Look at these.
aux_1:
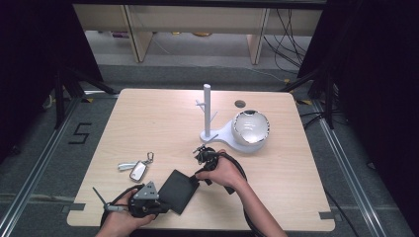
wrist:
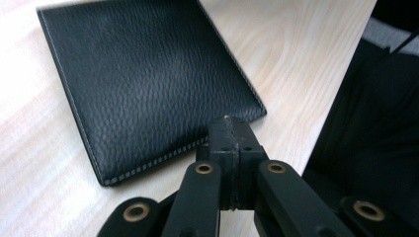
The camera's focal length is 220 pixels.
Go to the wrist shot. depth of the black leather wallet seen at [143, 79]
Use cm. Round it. Approximately 12 centimeters
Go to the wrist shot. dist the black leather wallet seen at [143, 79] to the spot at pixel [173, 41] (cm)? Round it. Approximately 3 centimeters
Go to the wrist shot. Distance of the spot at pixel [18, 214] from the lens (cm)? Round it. Approximately 10 centimeters
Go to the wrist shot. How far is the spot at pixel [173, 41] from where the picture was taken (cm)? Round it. Approximately 13 centimeters
